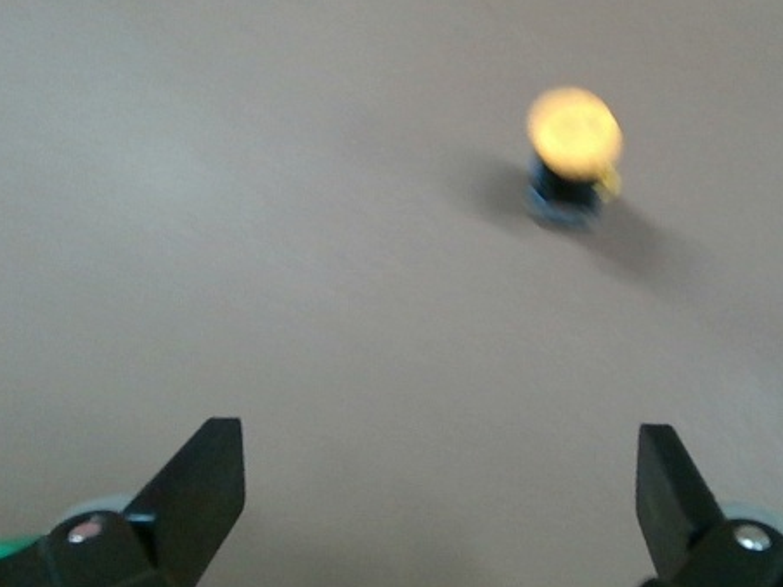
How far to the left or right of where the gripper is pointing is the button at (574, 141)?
4.7 centimetres to the right
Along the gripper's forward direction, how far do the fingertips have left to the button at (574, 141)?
~11.8 centimetres
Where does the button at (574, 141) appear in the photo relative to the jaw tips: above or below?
Above
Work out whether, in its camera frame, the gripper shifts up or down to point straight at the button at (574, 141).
Up
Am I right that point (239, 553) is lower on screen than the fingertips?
Yes
